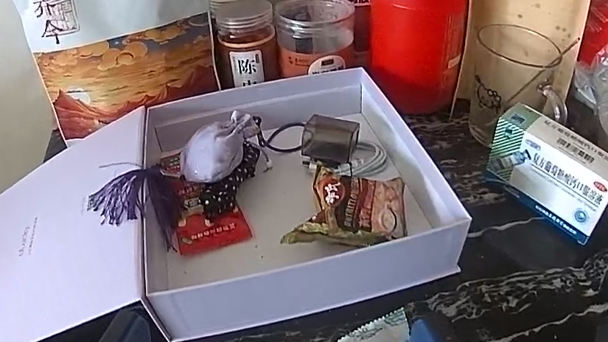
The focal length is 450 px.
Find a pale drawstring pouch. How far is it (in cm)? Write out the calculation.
Position in the image: (217, 152)
Endpoints: (186, 180), (250, 116)
Span in pixels = sqrt((250 - 186)^2 + (180 - 116)^2) = 91 px
Actual span ≈ 7.8 cm
Distance from the camera = focal length * actual span / span in pixels = 450 * 7.8 / 91 = 38.6 cm
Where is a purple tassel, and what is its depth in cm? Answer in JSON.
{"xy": [126, 197], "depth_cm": 33.2}
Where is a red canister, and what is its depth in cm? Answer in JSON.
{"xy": [415, 34], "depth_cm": 41.1}
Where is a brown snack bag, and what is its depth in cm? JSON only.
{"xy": [350, 212], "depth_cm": 32.7}
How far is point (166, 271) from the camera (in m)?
0.341
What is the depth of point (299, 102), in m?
0.459
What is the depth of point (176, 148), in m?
0.461
